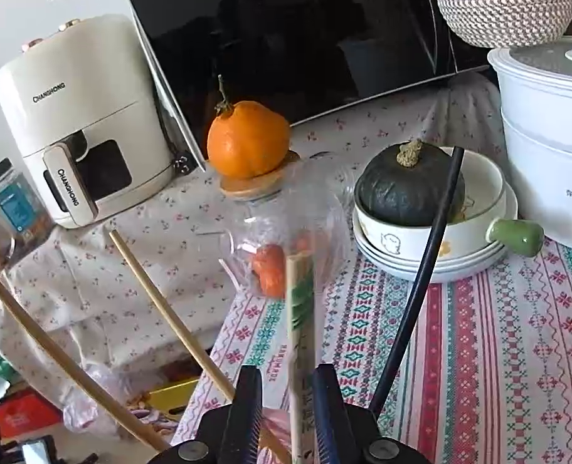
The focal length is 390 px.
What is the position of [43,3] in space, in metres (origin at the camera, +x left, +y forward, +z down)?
(0.464, 0.545, -0.464)

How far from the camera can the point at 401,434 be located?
0.24 m

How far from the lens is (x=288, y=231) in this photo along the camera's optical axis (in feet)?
1.27

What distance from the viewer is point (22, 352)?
1.855 feet

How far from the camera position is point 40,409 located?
0.72 metres

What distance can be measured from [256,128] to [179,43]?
0.17m

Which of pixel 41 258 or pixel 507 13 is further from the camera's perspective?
pixel 41 258

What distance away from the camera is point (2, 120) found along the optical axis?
0.62 m

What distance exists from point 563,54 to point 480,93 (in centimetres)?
26.5

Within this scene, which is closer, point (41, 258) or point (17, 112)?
point (17, 112)

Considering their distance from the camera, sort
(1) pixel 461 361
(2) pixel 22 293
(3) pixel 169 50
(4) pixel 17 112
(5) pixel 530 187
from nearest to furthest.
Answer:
(1) pixel 461 361 → (5) pixel 530 187 → (3) pixel 169 50 → (4) pixel 17 112 → (2) pixel 22 293

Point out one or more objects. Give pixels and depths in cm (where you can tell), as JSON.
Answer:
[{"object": "dark squash", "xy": [403, 188], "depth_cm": 32.0}, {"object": "bowl", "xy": [470, 238], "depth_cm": 29.7}, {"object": "patterned chopstick", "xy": [301, 339]}]

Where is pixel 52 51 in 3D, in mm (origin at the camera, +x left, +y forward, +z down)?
(306, 406, -250)

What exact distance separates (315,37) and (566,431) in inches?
18.48

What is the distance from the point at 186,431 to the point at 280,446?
0.508 ft

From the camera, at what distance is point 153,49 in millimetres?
390

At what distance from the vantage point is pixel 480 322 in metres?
0.29

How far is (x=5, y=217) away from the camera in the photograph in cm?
50.3
